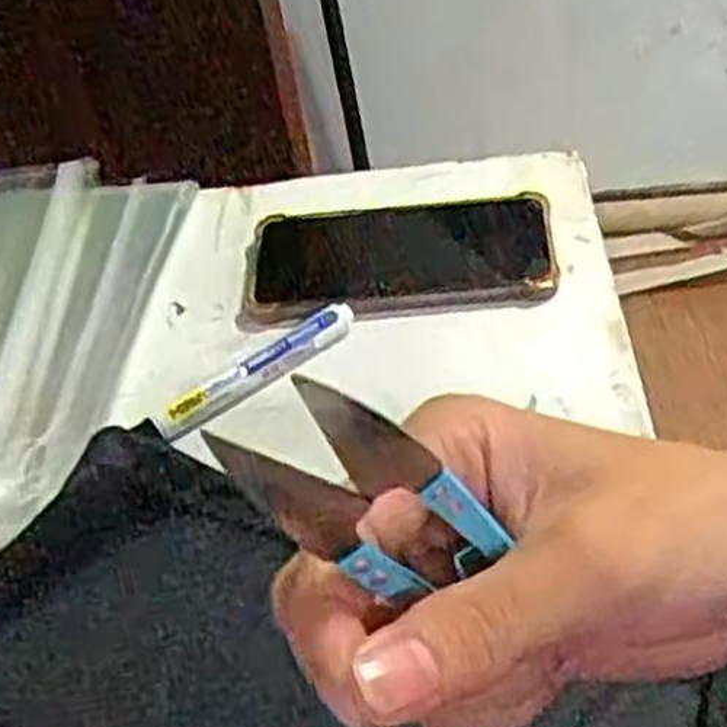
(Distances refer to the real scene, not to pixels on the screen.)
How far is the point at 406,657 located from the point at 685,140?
1.728m

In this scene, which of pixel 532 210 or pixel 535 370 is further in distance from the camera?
pixel 532 210

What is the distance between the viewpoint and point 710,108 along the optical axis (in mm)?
1749

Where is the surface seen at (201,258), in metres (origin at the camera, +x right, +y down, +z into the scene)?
(-0.091, -0.060, 0.616)

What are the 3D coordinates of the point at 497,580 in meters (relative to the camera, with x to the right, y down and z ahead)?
(0.026, 0.041, 0.202)

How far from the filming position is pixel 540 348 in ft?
1.733

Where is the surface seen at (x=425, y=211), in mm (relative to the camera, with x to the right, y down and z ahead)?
(35, -86, 604)

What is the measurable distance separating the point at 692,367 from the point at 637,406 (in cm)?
124.3

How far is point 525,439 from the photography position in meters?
0.233

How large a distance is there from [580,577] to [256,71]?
123.9 centimetres

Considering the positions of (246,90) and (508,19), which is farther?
(508,19)

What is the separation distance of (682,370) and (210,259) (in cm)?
121.1

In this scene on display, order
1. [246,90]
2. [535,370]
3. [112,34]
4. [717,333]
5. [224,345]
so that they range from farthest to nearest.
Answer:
1. [717,333]
2. [246,90]
3. [112,34]
4. [224,345]
5. [535,370]

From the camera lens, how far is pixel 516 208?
1.931 ft

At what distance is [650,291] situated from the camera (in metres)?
1.741

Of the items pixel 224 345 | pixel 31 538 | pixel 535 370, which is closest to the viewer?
pixel 31 538

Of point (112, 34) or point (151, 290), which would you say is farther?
point (112, 34)

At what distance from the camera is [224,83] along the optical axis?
133.1 cm

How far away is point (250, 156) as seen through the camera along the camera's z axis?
5.156 ft

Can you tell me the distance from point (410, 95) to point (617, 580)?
4.869 feet

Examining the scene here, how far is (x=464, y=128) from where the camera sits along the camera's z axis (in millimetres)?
1703

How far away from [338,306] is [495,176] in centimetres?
13.5

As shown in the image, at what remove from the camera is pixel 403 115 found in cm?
166.5
